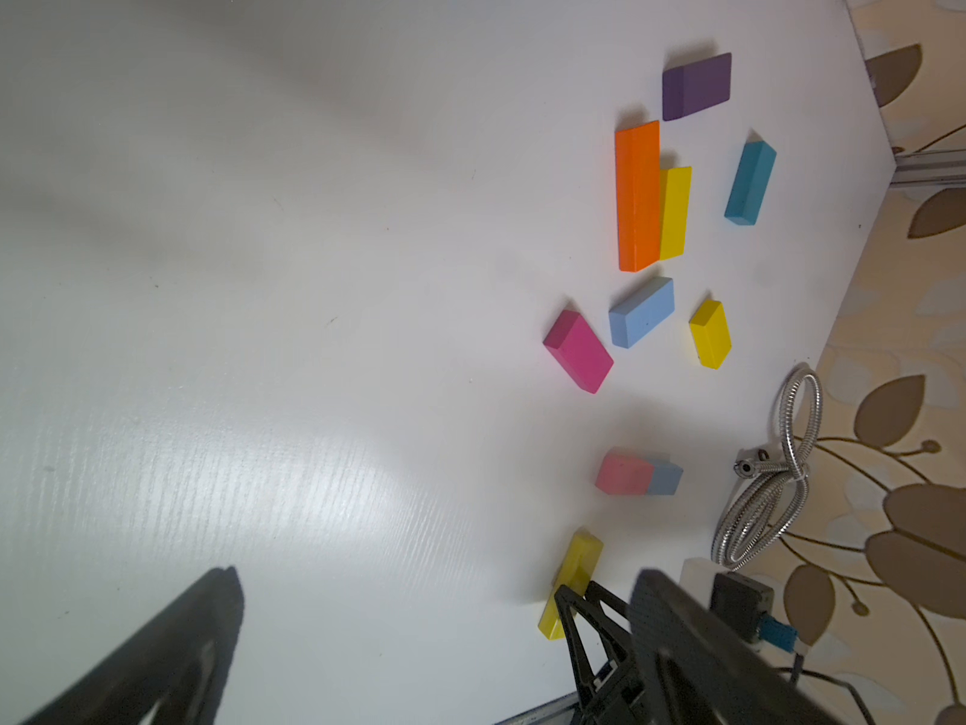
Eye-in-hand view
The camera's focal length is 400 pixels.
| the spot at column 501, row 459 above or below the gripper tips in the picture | above |
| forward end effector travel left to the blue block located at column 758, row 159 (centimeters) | 31.4 |
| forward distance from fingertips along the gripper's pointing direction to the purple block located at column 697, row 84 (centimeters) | 26.6 |
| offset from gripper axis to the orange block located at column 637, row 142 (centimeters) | 13.0 to the right, 8.8 up |
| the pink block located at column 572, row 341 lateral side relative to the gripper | right |
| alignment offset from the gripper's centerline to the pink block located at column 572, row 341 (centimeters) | 9.2 to the right, 2.5 down |
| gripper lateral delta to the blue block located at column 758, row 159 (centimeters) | 27.2 to the right |
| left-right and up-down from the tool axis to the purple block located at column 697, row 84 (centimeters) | 18.0 to the right, 12.2 up |
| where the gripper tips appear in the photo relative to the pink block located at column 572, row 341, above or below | below |
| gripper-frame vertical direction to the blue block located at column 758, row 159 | up |
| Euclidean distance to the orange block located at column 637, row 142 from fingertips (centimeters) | 28.0 |
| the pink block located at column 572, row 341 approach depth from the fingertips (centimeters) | 18.9 |
